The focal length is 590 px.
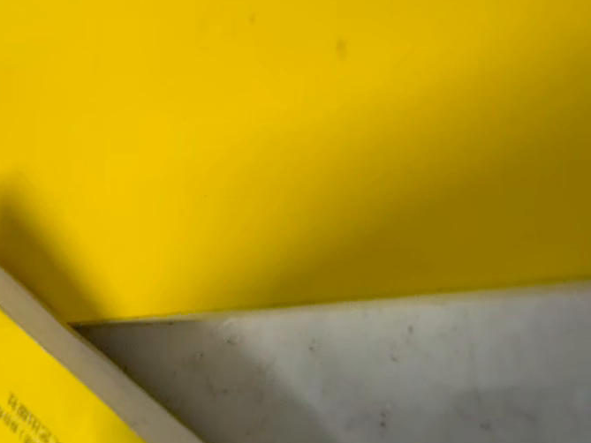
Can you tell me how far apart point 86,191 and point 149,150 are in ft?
0.08

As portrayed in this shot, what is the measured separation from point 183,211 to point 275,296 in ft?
0.10

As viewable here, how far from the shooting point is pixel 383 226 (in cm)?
10.9

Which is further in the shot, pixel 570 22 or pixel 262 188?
pixel 262 188

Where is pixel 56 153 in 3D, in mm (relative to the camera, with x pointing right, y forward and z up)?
(-69, 161, 18)

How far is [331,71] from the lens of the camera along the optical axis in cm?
11.8

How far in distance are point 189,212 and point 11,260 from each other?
0.228 feet

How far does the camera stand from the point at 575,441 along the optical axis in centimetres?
9.9

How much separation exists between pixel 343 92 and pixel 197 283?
0.160 feet

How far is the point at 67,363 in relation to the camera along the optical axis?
12.7 cm

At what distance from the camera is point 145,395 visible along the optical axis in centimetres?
13.1

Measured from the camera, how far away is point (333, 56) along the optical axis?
0.387ft

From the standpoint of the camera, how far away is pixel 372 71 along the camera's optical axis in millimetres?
113

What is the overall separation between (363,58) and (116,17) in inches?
3.05

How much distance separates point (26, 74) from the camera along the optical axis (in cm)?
17.4

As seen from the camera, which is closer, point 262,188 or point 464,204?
point 464,204

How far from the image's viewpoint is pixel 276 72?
0.12 metres

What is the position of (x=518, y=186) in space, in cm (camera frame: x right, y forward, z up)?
(3.3, 9.9, 0.5)

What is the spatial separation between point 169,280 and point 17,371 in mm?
41

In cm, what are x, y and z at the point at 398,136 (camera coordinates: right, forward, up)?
(1.7, 10.9, 1.4)
